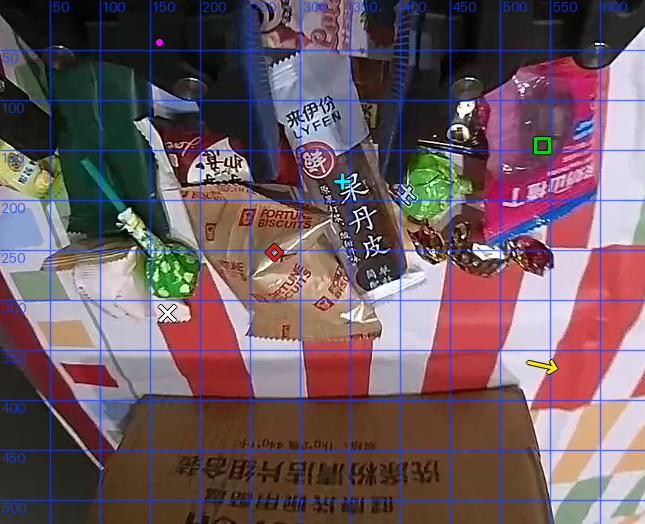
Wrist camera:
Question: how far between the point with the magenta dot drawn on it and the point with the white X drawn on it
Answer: ~15.6 cm

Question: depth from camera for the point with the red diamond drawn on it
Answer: ~14.4 cm

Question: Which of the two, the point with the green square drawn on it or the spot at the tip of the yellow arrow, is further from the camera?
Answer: The spot at the tip of the yellow arrow

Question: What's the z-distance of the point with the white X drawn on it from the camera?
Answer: ~20.2 cm

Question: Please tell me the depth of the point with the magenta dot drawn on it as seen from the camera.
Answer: ~6.7 cm

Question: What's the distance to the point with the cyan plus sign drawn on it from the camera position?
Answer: ~14.3 cm

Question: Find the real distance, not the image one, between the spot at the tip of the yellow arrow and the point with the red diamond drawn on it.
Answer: ~17.2 cm

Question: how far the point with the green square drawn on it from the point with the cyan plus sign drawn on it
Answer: ~6.8 cm

